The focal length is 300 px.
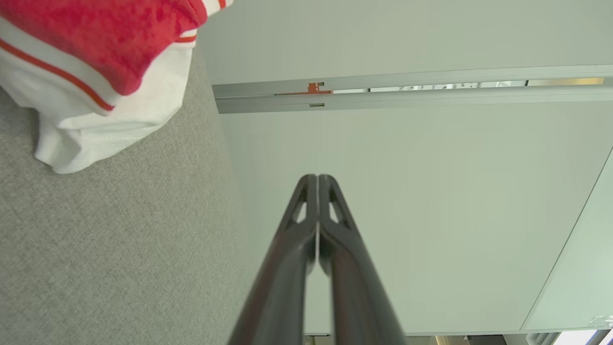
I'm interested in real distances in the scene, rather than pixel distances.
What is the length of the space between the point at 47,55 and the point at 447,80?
71.0 centimetres

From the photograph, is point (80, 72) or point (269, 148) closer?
point (80, 72)

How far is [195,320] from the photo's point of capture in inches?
12.23

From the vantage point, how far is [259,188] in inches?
33.35

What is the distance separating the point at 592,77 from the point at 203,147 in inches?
32.59

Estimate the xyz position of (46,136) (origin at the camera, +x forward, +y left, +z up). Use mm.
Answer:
(148, 130, 18)

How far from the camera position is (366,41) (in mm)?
632

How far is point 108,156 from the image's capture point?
195 mm

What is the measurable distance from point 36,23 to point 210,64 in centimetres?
61.2

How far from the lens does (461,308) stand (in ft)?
3.586

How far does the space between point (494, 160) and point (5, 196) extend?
88.3cm

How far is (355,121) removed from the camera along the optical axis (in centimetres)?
72.8

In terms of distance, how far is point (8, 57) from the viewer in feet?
0.359

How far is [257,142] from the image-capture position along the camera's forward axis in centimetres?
77.3

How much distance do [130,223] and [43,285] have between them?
0.230 feet

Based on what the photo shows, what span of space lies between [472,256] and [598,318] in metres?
0.690

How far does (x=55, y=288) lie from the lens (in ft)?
0.517

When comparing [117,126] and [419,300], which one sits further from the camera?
[419,300]

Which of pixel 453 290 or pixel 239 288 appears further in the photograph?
pixel 453 290

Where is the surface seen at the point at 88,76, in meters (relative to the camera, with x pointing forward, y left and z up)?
(0.119, 0.088, 0.039)

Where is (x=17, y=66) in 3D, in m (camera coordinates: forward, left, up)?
(0.112, 0.112, 0.041)

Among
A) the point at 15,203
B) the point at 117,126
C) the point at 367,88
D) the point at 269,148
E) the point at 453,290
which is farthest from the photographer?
the point at 453,290

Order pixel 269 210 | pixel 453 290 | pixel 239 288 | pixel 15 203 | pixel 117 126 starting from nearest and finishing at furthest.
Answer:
pixel 15 203 < pixel 117 126 < pixel 239 288 < pixel 269 210 < pixel 453 290
